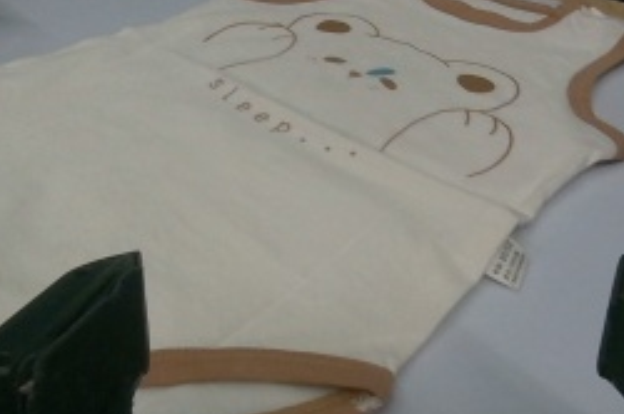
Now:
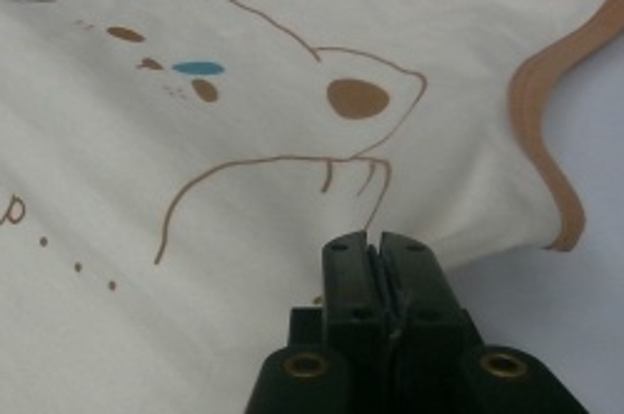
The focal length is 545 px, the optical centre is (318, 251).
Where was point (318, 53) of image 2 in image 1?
[447, 63]
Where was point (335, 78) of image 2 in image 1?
[459, 76]
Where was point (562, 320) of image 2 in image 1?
out of view
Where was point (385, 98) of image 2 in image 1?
[493, 85]
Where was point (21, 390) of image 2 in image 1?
[293, 187]
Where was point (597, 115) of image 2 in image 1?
out of view
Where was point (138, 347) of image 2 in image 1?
[365, 171]
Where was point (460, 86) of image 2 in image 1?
[539, 81]
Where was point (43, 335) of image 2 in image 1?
[302, 166]
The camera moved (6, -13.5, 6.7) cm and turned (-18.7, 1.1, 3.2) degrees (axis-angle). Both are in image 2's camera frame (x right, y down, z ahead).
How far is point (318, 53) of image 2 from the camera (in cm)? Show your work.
In image 1: (447, 63)
Lens distortion: small
Corrected for the turn = (447, 63) rotated by (18.7, -1.1, -3.2) degrees = (442, -178)
Shift in y = -178 - 53 = -231 px
Pixels from centre = -178 - 251 = -429 px
Depth = (focal length * move down - pixels from centre * move ahead) / shift = (545 * (-13.5) - (-429) * 6.7) / (-231) = (-7357.5 - (-2874.3)) / (-231) = -4483.2 / (-231) = 19.4 cm
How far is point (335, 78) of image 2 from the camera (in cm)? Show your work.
In image 1: (459, 76)
Lens distortion: small
Corrected for the turn = (459, 76) rotated by (18.7, -1.1, -3.2) degrees = (456, -160)
Shift in y = -160 - 78 = -238 px
Pixels from centre = -160 - 251 = -411 px
Depth = (focal length * move down - pixels from centre * move ahead) / shift = (545 * (-13.5) - (-411) * 6.7) / (-238) = (-7357.5 - (-2753.7)) / (-238) = -4603.8 / (-238) = 19.3 cm
